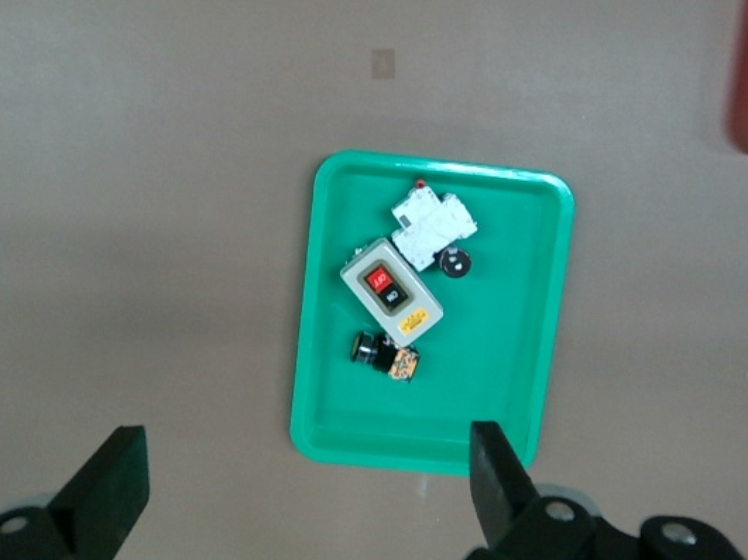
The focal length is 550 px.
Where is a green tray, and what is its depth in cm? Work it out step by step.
Pixel: (487, 354)
Edges: (414, 470), (447, 162)
Size in the image = sqrt((447 - 414)^2 + (470 - 162)^2) = 310 px
Physical size: about 33.0 cm
Depth = focal length * physical size / size in the image = 550 * 33.0 / 310 = 58.5 cm
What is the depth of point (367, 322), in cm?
58.5
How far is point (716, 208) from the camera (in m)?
0.57
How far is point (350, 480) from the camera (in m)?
0.61
